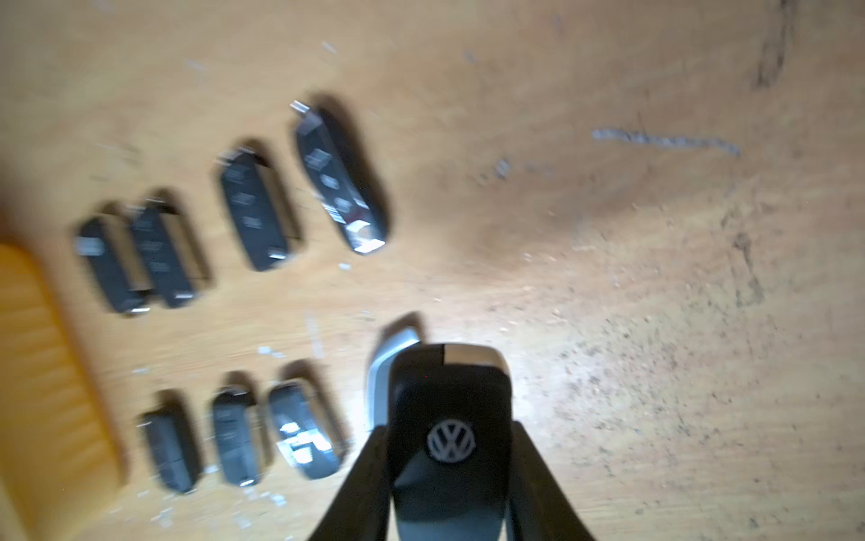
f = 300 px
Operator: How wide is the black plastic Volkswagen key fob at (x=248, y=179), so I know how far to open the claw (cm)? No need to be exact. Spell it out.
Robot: Three centimetres
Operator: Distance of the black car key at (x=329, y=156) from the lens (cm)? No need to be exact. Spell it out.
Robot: Sixteen centimetres
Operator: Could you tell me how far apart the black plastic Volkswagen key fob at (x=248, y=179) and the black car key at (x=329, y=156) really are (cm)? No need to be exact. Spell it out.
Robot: Six centimetres
